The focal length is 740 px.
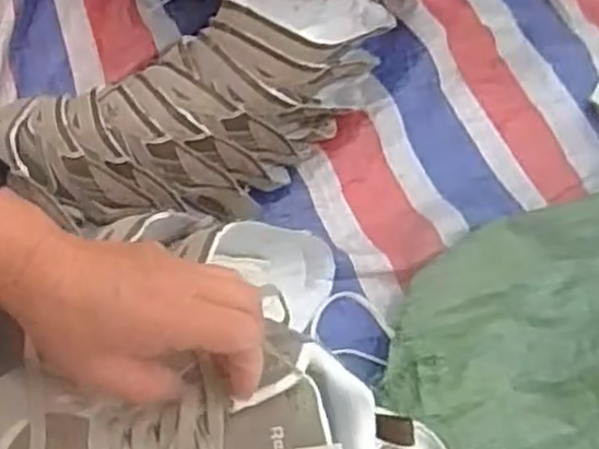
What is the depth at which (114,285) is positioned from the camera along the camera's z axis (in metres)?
0.355

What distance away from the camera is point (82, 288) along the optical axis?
352 millimetres

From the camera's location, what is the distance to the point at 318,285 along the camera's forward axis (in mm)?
893

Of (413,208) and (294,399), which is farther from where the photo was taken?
(413,208)

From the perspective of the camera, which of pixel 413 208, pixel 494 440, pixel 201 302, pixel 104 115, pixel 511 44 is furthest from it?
pixel 511 44

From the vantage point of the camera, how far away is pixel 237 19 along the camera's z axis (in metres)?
0.839

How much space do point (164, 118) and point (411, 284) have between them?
337mm

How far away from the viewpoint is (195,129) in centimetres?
78.3

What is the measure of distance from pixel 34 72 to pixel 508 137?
63.2 cm

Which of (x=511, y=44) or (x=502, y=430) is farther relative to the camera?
(x=511, y=44)

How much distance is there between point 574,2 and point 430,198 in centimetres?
39.7

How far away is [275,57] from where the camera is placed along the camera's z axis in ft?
2.705

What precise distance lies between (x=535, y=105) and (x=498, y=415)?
43.0 centimetres

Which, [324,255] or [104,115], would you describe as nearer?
[104,115]

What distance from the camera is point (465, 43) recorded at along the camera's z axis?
1093mm

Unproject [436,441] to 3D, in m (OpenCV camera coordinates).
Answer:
(0.135, 0.227, 0.828)

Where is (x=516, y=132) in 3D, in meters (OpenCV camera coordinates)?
(0.269, -0.120, 1.047)

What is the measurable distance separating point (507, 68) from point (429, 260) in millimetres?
355

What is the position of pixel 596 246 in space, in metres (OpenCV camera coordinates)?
(0.319, 0.024, 0.920)

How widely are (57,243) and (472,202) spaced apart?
0.700 m

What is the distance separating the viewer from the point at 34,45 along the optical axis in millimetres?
970

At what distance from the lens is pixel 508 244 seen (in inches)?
36.61

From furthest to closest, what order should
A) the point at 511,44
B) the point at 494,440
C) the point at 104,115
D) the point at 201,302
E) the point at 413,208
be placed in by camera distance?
1. the point at 511,44
2. the point at 413,208
3. the point at 494,440
4. the point at 104,115
5. the point at 201,302
